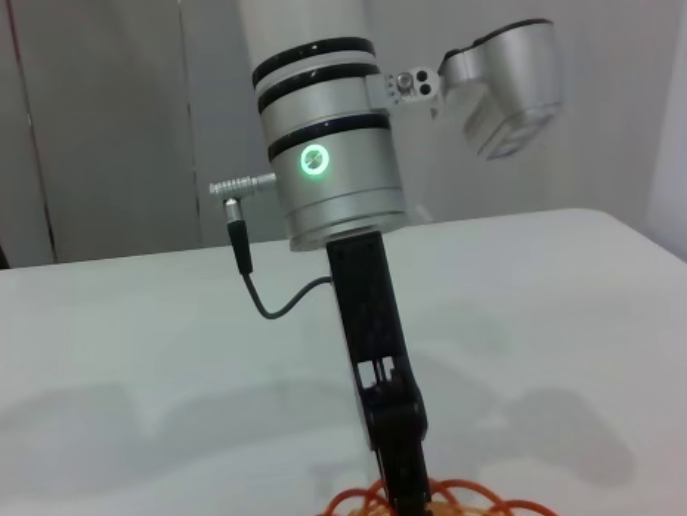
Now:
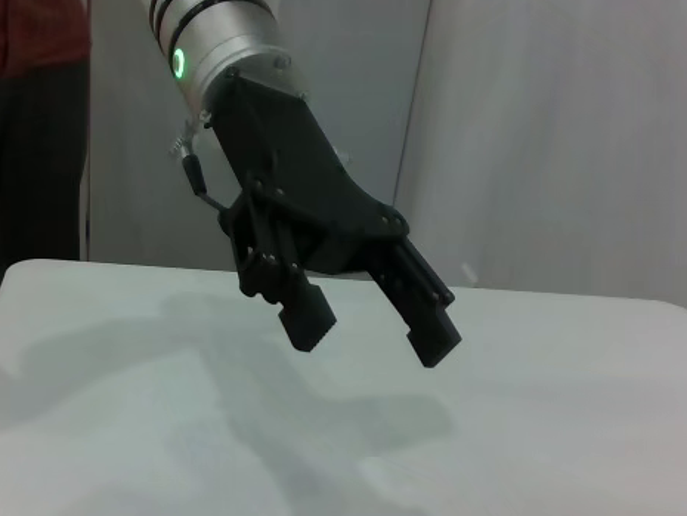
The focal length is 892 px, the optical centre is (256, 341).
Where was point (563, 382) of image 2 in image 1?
[484, 298]
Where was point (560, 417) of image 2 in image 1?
[481, 331]
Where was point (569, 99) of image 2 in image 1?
[480, 28]
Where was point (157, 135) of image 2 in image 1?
[99, 133]
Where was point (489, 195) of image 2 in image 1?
[426, 134]
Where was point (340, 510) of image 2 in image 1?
[279, 449]
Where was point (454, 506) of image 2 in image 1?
hidden
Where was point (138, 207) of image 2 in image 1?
[94, 207]
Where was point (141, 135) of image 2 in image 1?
[83, 135]
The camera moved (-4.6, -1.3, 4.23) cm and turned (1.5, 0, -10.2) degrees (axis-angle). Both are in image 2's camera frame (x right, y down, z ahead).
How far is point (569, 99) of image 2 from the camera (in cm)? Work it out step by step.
Match in image 1: (480, 28)
Lens distortion: small
With the camera's turn undone = (480, 28) rotated by (-1.5, 0, 10.2) degrees = (528, 98)
Parallax in x = 528 − 569 = -41 px
Pixels from centre = 528 − 256 = 272 px
Depth = (focal length × move right − pixels from centre × move ahead) ÷ parallax = (892 × (-4.6) − 272 × 4.23) ÷ (-41) = (-4103.2 − 1150.56) ÷ (-41) = -5253.76 ÷ (-41) = 128.1 cm
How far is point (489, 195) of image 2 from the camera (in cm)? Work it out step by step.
Match in image 1: (426, 134)
Lens distortion: small
With the camera's turn undone = (426, 134) rotated by (-1.5, 0, 10.2) degrees = (457, 191)
Parallax in x = 457 − 489 = -32 px
Pixels from centre = 457 − 256 = 201 px
Depth = (focal length × move right − pixels from centre × move ahead) ÷ parallax = (892 × (-4.6) − 201 × 4.23) ÷ (-32) = (-4103.2 − 850.23) ÷ (-32) = -4953.43 ÷ (-32) = 154.8 cm
